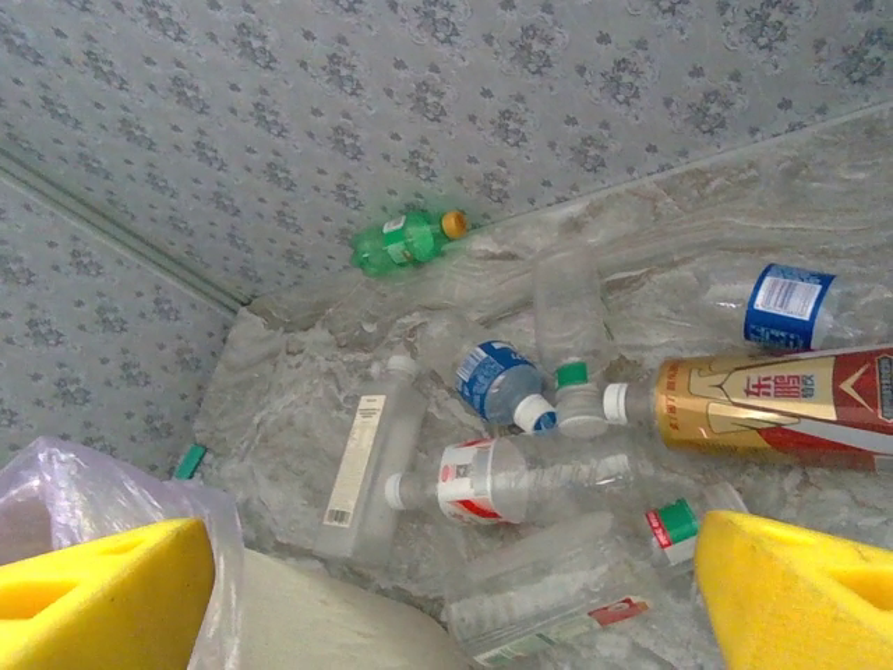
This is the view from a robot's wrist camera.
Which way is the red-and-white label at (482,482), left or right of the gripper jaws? right
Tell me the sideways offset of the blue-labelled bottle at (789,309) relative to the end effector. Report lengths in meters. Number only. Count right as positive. +0.221
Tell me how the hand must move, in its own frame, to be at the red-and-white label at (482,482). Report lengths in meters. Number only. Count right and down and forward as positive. +0.025, +0.204, +0.256
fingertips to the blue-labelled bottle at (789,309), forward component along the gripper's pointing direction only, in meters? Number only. 0.254
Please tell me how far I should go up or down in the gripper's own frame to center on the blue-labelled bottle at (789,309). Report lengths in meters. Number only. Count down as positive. +0.062
